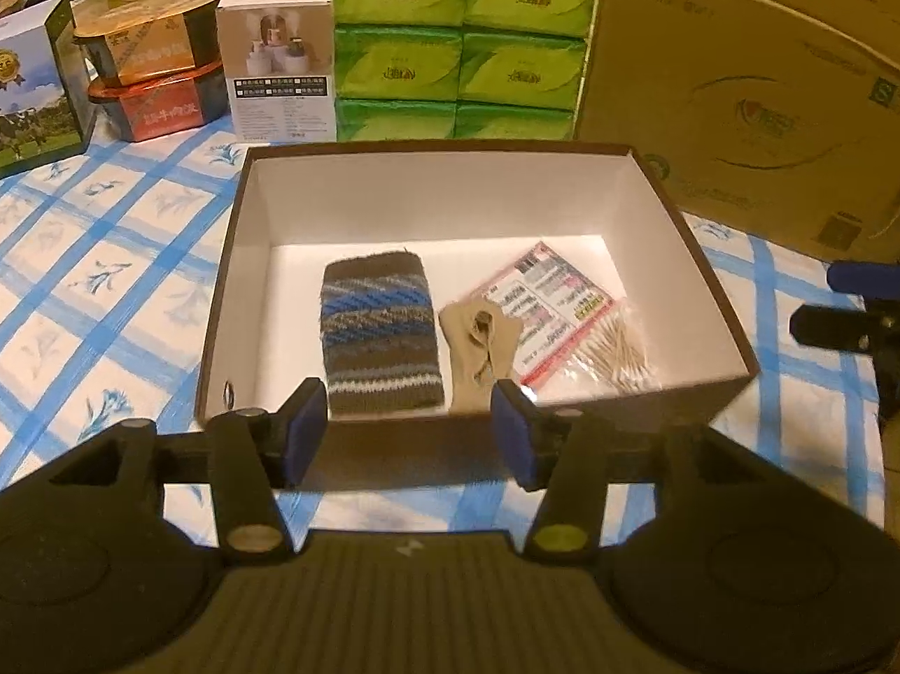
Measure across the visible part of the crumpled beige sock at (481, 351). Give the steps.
Actual size ≈ 5.6 cm
Opposite edges: (449, 356), (517, 347)
Size in the image = √((517 - 449)² + (356 - 347)²) = 69 px
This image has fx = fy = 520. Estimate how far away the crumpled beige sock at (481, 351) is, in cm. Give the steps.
Depth = focal length · actual size / size in the image = 520 · 5.6 / 69 = 42.2 cm
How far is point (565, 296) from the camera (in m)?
0.461
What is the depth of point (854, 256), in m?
0.475
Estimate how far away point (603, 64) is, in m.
0.482
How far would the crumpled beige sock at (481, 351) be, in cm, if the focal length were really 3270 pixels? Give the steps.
Depth = focal length · actual size / size in the image = 3270 · 5.6 / 69 = 265.4 cm
